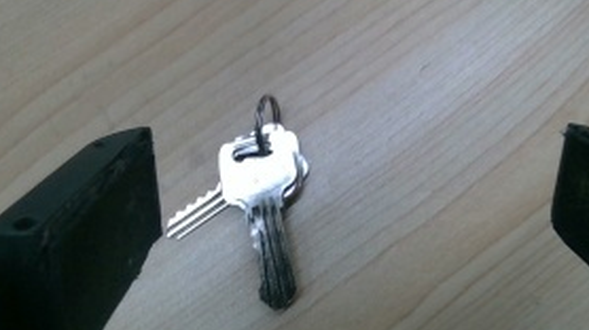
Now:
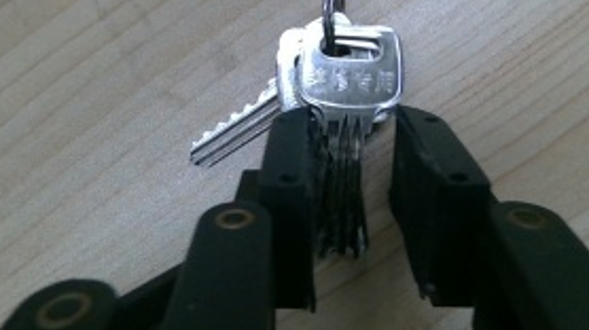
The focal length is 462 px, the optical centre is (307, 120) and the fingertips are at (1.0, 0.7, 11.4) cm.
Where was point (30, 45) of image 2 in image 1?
[60, 150]
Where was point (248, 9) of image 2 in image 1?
[214, 121]
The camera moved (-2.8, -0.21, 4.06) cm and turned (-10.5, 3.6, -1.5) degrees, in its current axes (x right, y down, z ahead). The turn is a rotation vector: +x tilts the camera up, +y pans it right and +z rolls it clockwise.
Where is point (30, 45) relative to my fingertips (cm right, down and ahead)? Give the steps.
Same point in image 1: (60, 150)
Lens distortion: small, but the shift is too small to rely on once the turn is undone
Depth by eye ≈ 12.0 cm
Right of the camera = (x − centre x) × depth / focal length = (30 − 307) × 12.0 / 462 = -7.2 cm
Down from the camera = (y − centre y) × depth / focal length = (45 − 120) × 12.0 / 462 = -1.9 cm
From the fingertips = (right, down, depth) − fingertips = (-7.2, -1.9, 12.0) − (1.0, 0.7, 11.4) = (-8.2, -2.6, 0.6) cm
Between the fingers? no
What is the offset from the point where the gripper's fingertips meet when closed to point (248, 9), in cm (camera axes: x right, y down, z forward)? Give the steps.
Same point in image 1: (214, 121)
Lens distortion: small
With the camera's turn undone = (214, 121) rotated by (10.5, -3.6, 1.5) degrees = (183, 32)
Parallax in x = 183 − 248 = -65 px
Pixels from centre = 183 − 307 = -124 px
Depth = (focal length × move right − pixels from centre × move ahead) / parallax = (462 × (-2.8) − (-124) × 4.06) / (-65) = (-1293.6 − (-503.44)) / (-65) = -790.16 / (-65) = 12.2 cm
Right of the camera = (x − centre x) × depth / focal length = (248 − 307) × 12.2 / 462 = -1.6 cm
Down from the camera = (y − centre y) × depth / focal length = (9 − 120) × 12.2 / 462 = -2.9 cm
From the fingertips = (right, down, depth) − fingertips = (-1.6, -2.9, 12.2) − (1.0, 0.7, 11.4) = (-2.6, -3.6, 0.8) cm
Between the fingers? no
